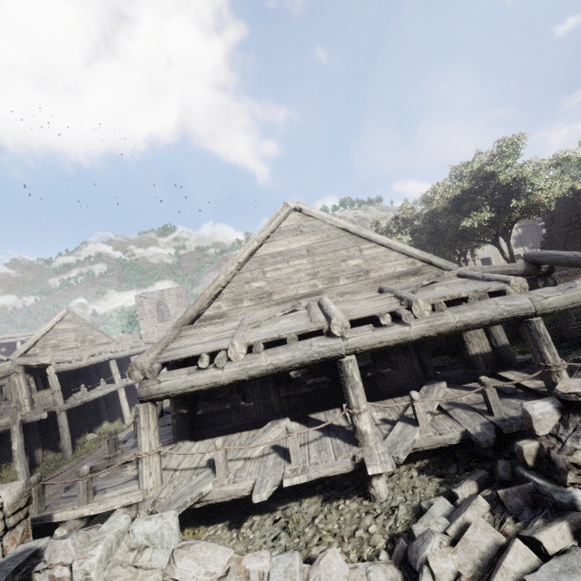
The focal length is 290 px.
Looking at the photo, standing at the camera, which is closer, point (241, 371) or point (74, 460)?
point (241, 371)

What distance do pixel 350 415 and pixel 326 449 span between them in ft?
3.04

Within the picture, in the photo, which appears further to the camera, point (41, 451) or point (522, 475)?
point (41, 451)

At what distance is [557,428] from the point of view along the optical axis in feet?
13.7

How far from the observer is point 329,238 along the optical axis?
28.9 feet

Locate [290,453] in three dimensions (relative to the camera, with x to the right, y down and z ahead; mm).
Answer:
(9, 3282, 5852)

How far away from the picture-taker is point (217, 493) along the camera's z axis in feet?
18.8

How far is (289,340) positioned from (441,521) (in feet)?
12.6

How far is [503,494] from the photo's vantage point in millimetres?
4113

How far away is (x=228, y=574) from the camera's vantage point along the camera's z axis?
4.00 meters

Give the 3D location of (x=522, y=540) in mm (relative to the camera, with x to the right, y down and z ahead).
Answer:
(2834, 3055, 3549)

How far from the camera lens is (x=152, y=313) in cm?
3709

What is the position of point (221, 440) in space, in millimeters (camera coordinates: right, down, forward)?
(-1422, 3117, 6027)

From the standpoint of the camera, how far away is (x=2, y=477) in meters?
14.8

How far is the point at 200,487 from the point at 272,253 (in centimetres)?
603

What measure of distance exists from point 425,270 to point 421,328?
10.0ft

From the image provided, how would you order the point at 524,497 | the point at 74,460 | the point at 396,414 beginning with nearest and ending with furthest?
the point at 524,497 → the point at 396,414 → the point at 74,460

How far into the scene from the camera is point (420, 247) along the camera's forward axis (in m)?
19.5

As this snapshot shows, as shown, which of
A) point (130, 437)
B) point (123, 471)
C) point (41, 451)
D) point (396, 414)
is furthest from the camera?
point (41, 451)

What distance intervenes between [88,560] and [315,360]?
4.34m

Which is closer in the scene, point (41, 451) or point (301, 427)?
point (301, 427)

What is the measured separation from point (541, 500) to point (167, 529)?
5159mm

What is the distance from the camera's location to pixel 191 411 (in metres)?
8.20
